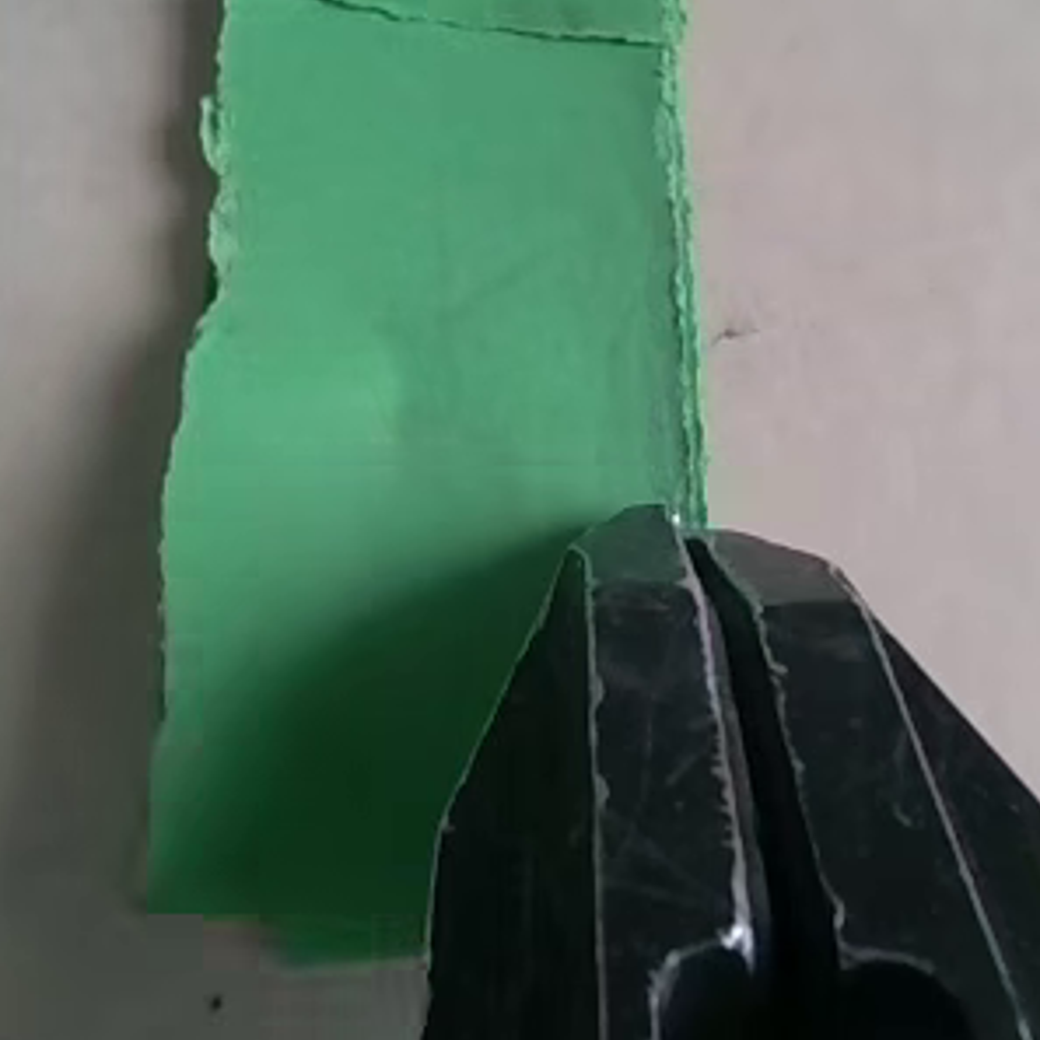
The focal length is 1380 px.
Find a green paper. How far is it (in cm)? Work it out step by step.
Position in the image: (442, 355)
Edges: (219, 268), (692, 321)
Size in pixels = √((692 - 219)² + (321 - 268)²) = 476 px
Physical size ≈ 3.9 cm
Depth = focal length × physical size / size in pixels = 1380 × 3.9 / 476 = 11.3 cm
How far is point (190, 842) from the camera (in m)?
0.093
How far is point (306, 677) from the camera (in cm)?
9.8
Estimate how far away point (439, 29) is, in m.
0.121
